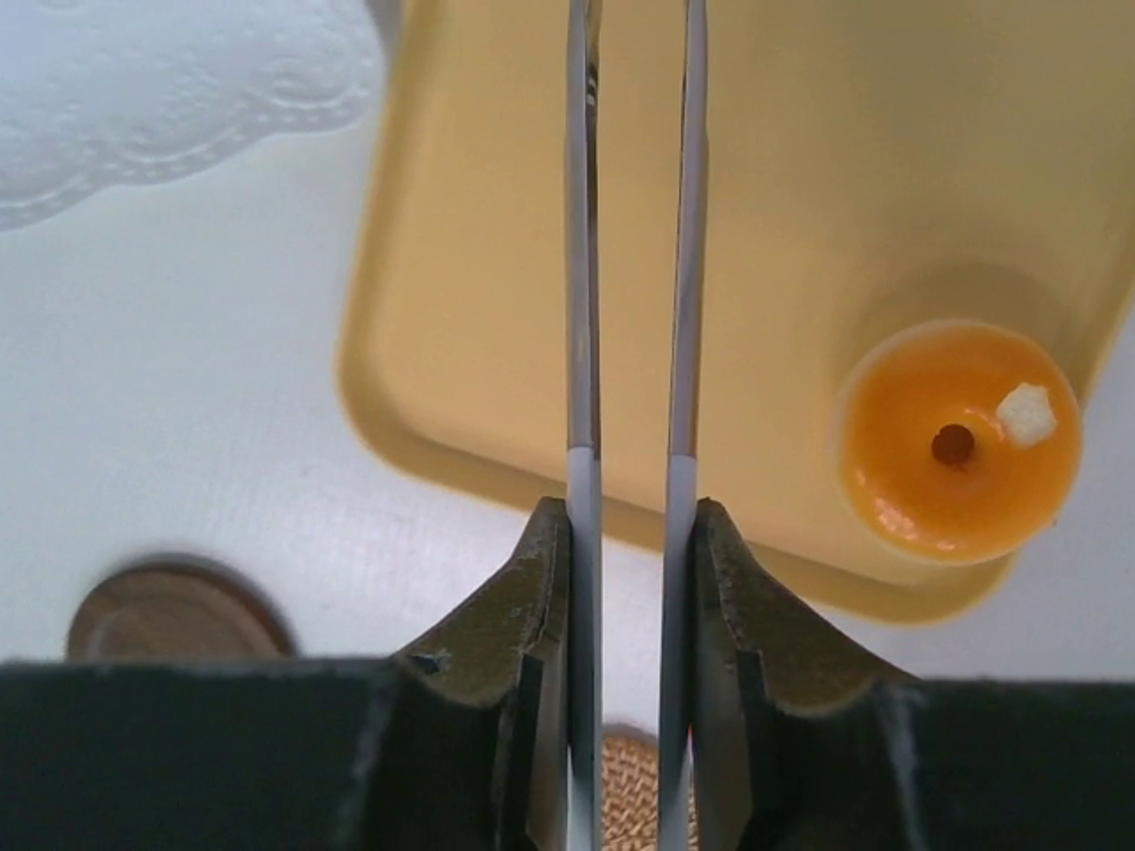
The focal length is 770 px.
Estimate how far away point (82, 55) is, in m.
0.23
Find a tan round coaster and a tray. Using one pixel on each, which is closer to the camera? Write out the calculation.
Tan round coaster: at (169, 610), depth ≈ 27.4 cm
Tray: at (958, 140), depth ≈ 21.8 cm
Depths: 21.8 < 27.4
Answer: tray
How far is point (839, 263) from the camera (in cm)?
22.9
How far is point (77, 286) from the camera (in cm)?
25.3
